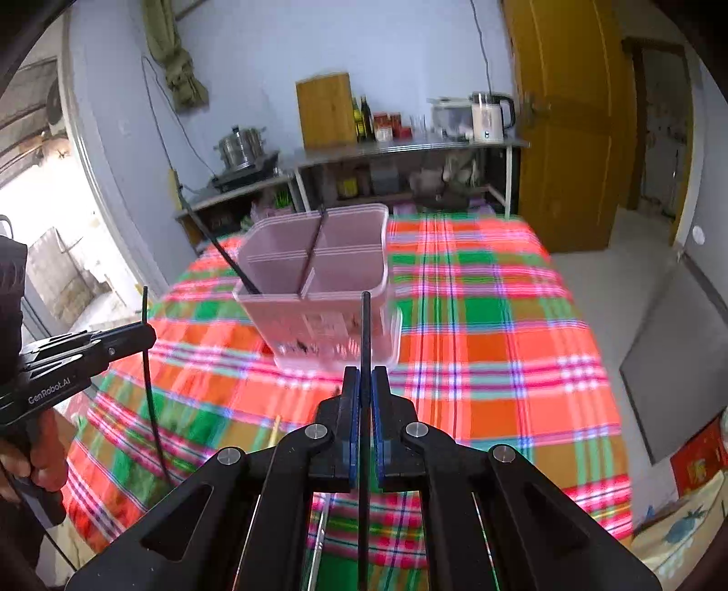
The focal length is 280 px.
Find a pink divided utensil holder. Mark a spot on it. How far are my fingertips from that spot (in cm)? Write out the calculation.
Where the fingertips would meet: pixel (364, 382), depth: about 12.9 cm
Pink divided utensil holder: pixel (312, 331), depth: about 26.5 cm
Forward = object depth - fingertip depth = 26.5 - 12.9 = 13.6 cm
Right of the fingertips: about -4.9 cm
Down from the fingertips: about -1.1 cm
Distance = sqrt(forward^2 + right^2 + down^2) = sqrt(13.6^2 + (-4.9)^2 + (-1.1)^2) = 14.5 cm
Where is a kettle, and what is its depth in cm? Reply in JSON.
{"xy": [489, 128], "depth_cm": 97.1}
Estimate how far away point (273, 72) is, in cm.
115.7
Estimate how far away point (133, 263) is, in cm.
108.1
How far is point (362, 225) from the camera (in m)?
0.277
